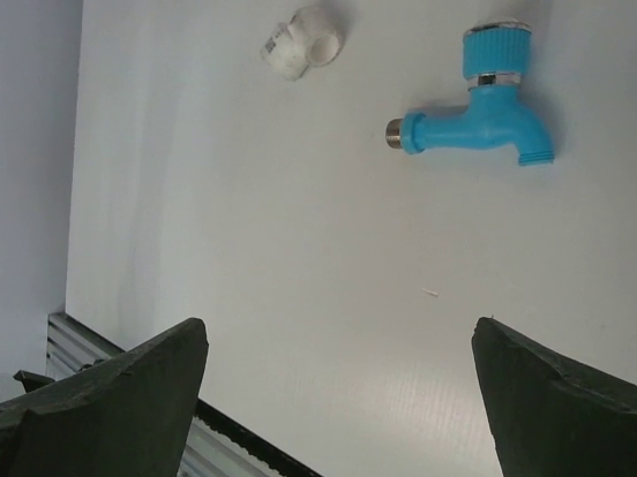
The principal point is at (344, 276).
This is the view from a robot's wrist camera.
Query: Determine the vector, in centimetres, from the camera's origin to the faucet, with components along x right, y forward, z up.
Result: 8.8, 26.1, 9.0
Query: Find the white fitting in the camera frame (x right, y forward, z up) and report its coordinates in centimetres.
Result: -3.4, 35.0, 18.1
